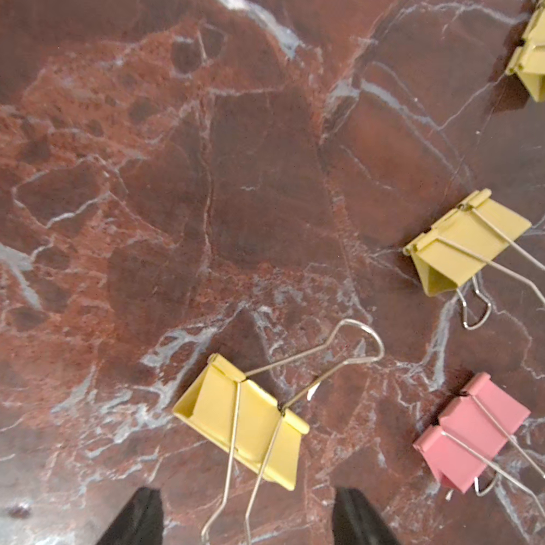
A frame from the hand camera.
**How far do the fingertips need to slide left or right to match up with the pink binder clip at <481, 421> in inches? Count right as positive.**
+4

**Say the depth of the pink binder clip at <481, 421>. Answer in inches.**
7

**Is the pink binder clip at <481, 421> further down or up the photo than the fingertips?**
up

